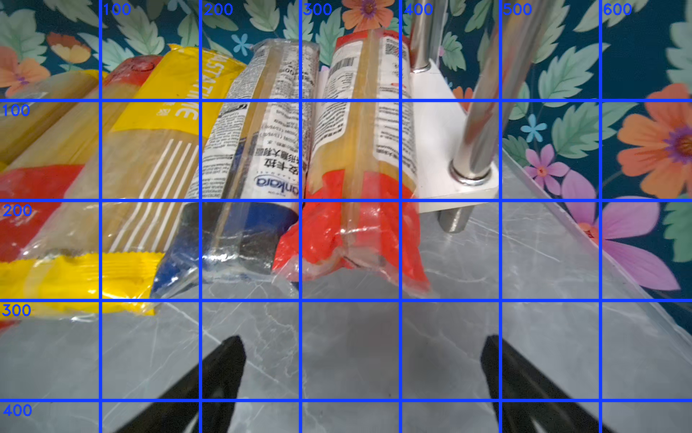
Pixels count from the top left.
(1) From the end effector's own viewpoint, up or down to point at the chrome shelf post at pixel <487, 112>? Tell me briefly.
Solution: In the picture, up.
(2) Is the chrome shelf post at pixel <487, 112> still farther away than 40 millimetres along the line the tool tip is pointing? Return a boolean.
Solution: True
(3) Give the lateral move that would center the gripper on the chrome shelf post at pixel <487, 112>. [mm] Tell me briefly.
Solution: 74 millimetres right, more or less.
